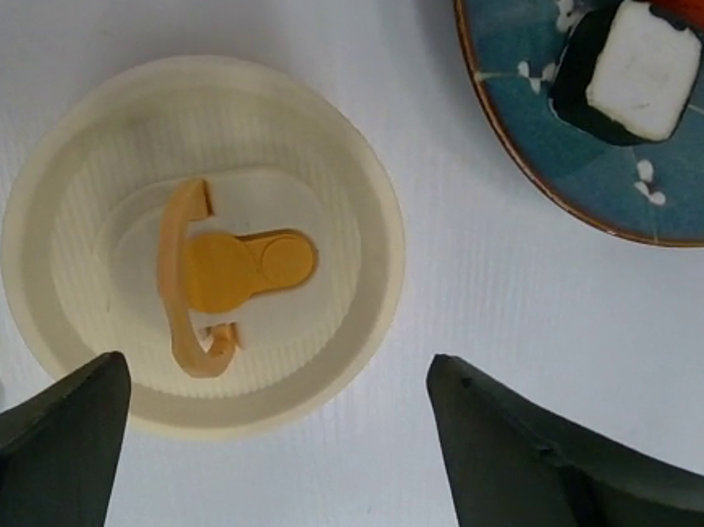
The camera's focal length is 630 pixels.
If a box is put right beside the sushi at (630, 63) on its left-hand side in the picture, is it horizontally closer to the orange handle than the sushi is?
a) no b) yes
b
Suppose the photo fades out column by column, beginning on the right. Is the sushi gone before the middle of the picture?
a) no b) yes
b
